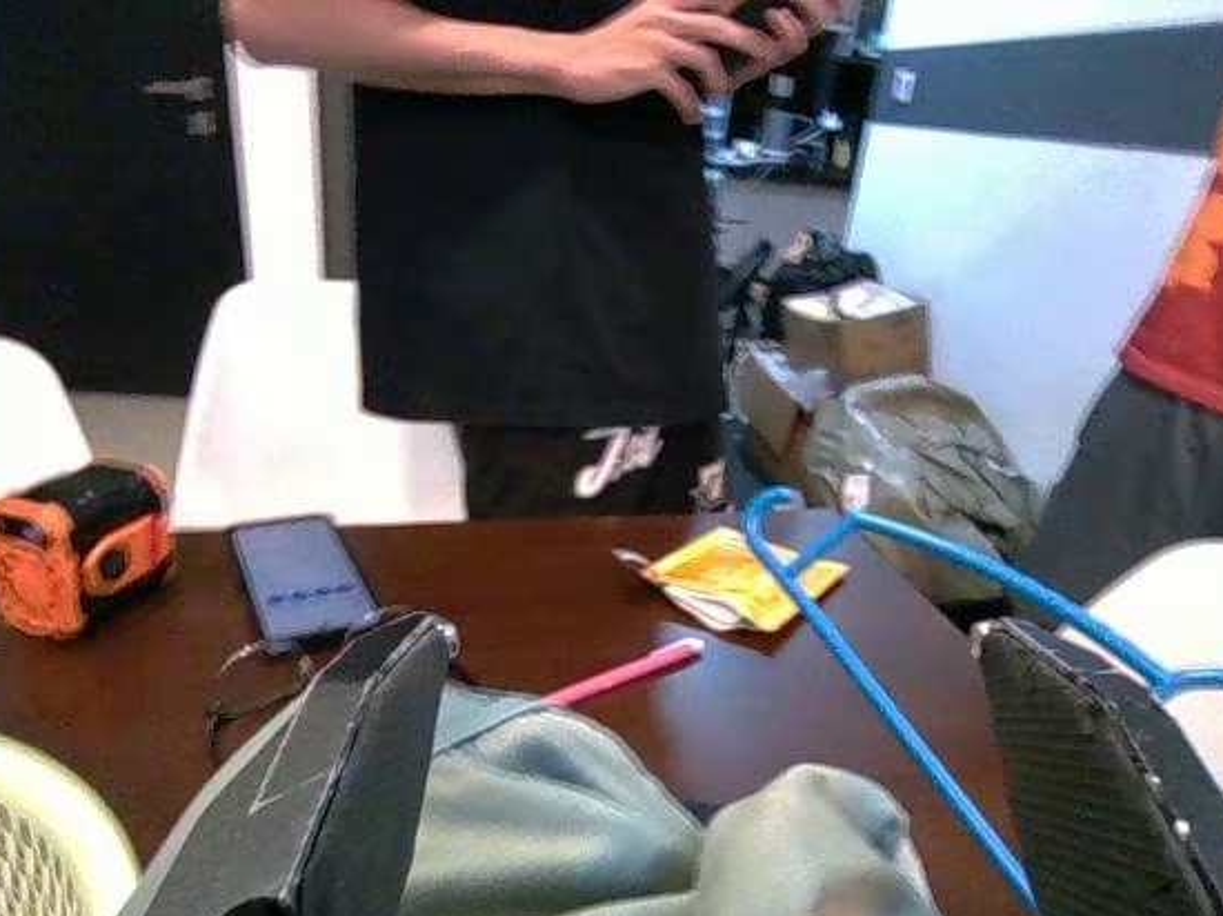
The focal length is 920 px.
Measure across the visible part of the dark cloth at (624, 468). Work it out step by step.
True span: about 27.9 cm
Endpoints: (466, 473), (724, 466)
Span in the image = sqrt((724 - 466)^2 + (473 - 466)^2) = 258 px
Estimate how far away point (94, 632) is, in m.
0.552
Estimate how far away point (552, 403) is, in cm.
84.4
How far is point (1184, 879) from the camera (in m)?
0.071
